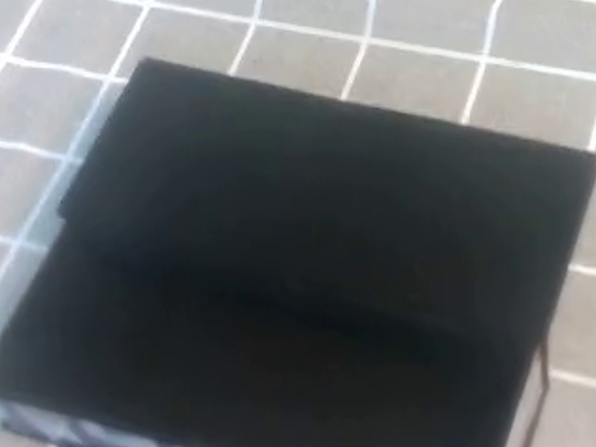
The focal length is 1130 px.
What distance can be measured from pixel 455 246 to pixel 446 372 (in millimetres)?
42

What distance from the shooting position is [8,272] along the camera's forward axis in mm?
452

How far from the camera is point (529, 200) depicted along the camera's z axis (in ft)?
1.18

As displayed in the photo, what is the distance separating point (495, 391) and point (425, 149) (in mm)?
88

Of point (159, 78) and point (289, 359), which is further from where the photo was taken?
point (159, 78)

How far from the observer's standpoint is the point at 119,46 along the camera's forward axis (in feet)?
1.65

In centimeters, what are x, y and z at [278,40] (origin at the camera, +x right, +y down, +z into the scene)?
(-0.8, -7.6, 47.1)

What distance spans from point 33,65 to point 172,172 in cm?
14.6

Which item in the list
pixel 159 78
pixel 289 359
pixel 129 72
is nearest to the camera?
pixel 289 359

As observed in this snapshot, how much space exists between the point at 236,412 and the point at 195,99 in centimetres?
11.8

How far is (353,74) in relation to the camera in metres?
0.45

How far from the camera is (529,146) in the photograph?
0.37m

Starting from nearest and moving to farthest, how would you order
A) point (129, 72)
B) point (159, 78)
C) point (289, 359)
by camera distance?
point (289, 359)
point (159, 78)
point (129, 72)

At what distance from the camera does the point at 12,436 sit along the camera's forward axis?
0.41 meters

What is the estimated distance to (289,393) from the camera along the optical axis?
1.142ft

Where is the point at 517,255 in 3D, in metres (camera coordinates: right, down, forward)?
(0.069, 0.010, 0.351)

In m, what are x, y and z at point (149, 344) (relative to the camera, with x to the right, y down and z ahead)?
(-0.047, 0.038, 0.368)

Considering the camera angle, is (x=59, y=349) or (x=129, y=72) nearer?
(x=59, y=349)

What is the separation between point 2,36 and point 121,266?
0.19 metres

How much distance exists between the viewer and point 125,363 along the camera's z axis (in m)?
0.37

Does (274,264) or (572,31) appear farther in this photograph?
(572,31)

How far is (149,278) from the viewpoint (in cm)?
37.9
